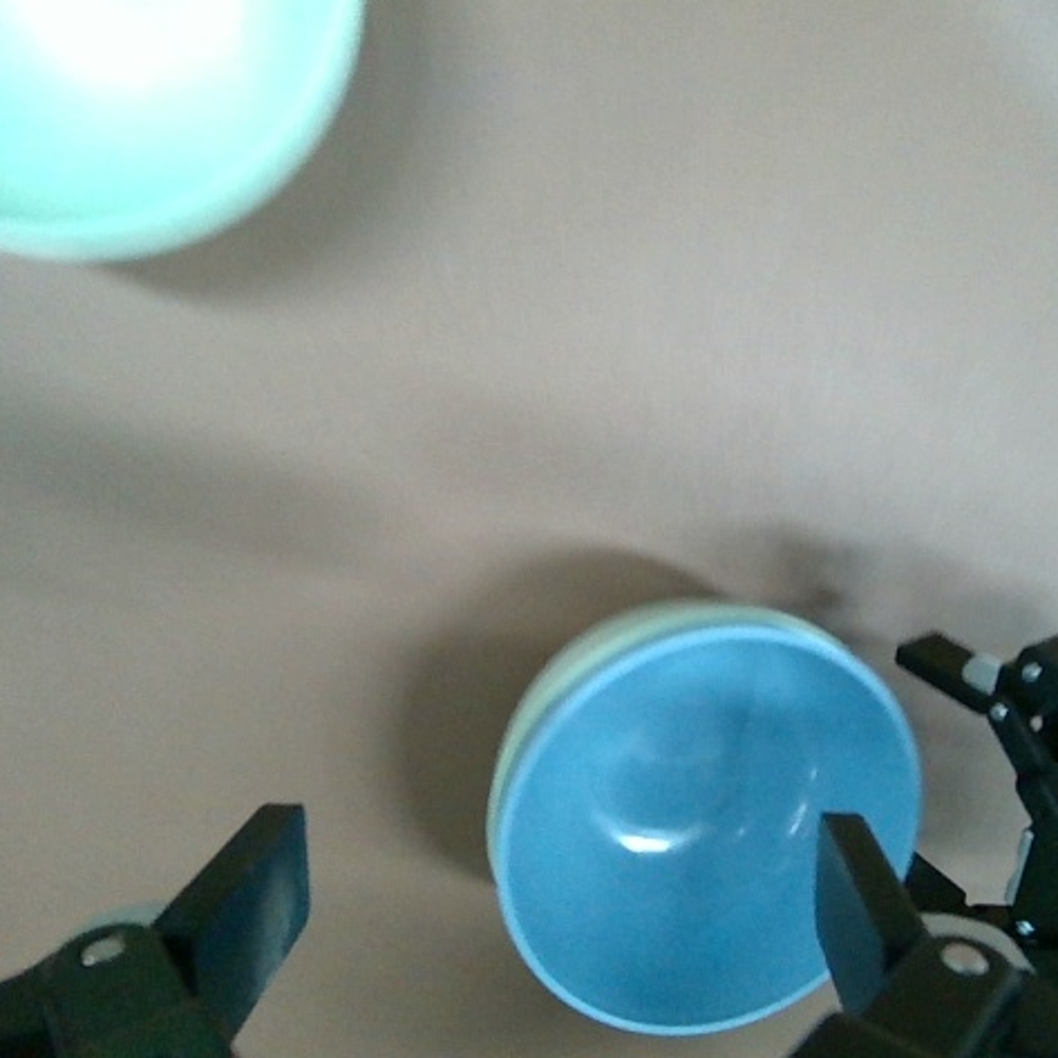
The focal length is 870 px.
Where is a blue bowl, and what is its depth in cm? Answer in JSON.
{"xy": [678, 754], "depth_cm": 31.1}
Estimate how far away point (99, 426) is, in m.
0.251
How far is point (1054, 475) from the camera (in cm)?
33.6
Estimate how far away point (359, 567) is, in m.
0.280
